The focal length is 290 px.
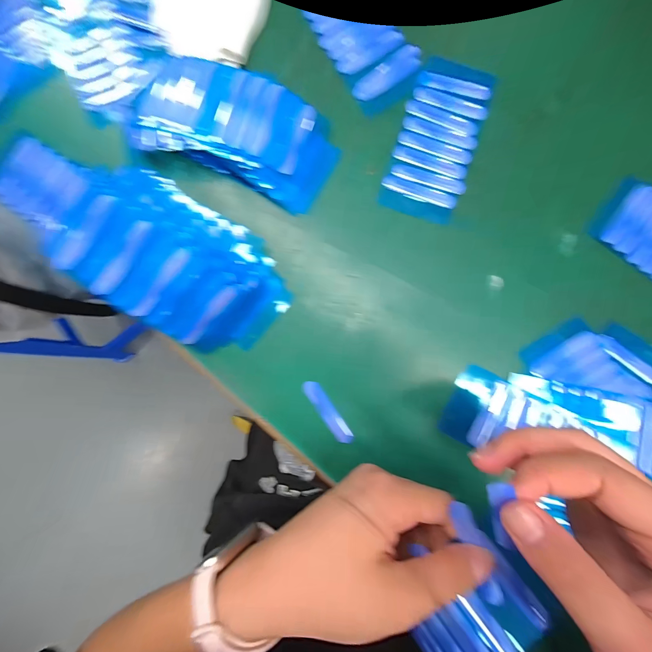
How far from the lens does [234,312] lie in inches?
8.25

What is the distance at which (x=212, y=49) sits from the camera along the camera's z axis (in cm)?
21.6

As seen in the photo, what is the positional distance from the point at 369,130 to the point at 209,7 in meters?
0.148

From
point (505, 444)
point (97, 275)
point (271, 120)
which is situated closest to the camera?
point (505, 444)

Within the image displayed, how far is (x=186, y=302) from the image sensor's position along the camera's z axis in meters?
0.190

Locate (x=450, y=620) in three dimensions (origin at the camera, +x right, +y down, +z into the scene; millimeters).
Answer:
(64, 153, 151)

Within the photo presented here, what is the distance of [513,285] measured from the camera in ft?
0.709

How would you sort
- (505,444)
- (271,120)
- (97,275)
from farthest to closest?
(271,120), (97,275), (505,444)

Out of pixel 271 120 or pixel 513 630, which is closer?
pixel 513 630

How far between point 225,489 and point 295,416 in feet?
0.906

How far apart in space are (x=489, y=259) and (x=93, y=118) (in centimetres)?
31.8

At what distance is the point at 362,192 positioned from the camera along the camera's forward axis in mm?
220

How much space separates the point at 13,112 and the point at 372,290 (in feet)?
1.017

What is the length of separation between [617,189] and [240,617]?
36.3 centimetres

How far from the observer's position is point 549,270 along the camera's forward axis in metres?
0.215

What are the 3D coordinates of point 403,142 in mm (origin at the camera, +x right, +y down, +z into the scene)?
(59, -139, 221)

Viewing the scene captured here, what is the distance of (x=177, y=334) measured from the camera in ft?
0.635

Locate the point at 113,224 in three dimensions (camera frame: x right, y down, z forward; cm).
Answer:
(-12.5, -6.0, 17.3)

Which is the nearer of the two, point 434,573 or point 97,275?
point 434,573

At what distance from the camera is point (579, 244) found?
21.6 centimetres

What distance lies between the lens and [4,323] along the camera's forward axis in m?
0.414

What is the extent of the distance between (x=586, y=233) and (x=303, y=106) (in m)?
0.226

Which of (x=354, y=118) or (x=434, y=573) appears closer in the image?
(x=434, y=573)
